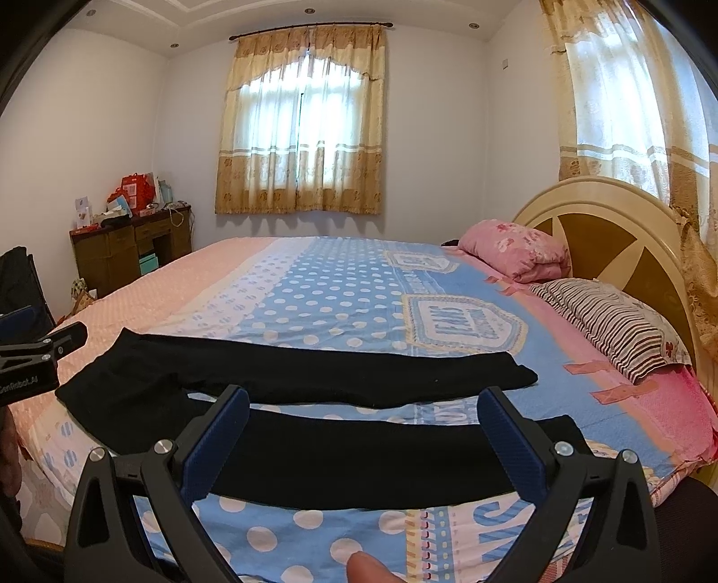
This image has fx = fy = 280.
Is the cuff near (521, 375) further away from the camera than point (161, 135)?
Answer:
No.
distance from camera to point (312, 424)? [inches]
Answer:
13.0 inches.
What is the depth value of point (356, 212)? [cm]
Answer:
224.4 centimeters.
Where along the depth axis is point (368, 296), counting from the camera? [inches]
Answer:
30.6 inches.
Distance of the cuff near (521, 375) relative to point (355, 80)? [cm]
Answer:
250.6 centimeters.
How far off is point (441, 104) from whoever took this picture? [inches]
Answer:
72.6 inches.
